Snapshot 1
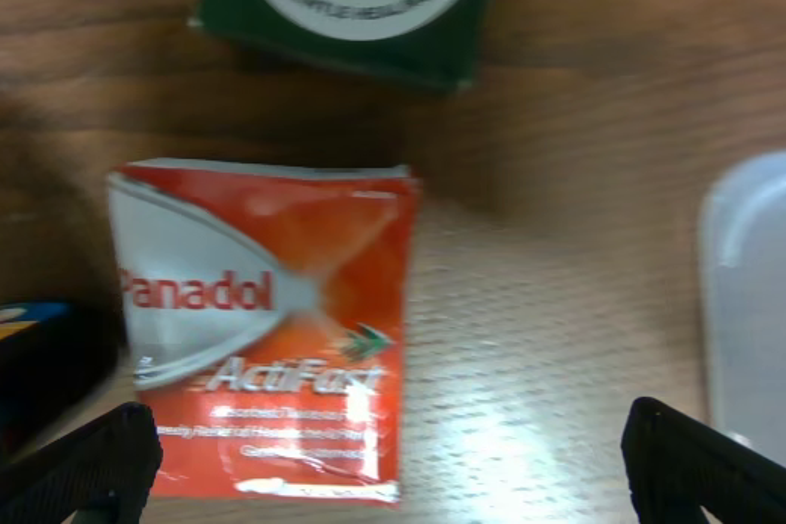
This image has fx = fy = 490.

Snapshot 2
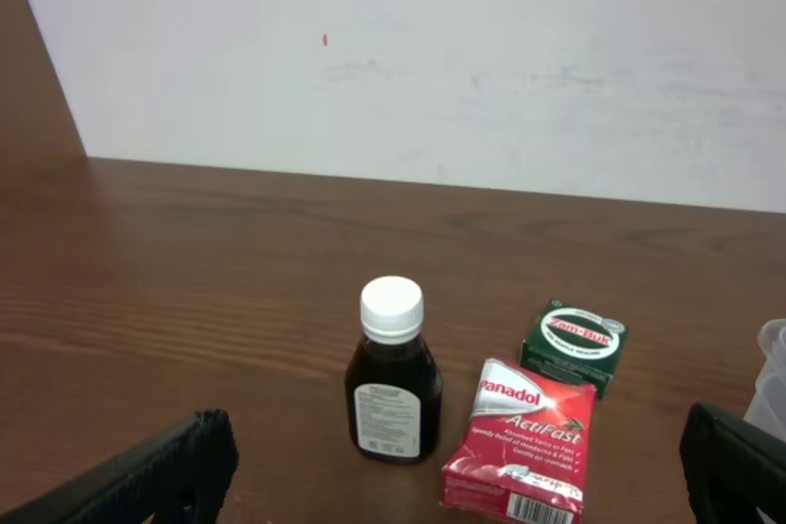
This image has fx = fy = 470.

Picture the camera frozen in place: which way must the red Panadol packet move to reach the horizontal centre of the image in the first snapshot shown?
right
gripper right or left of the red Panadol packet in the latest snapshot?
left
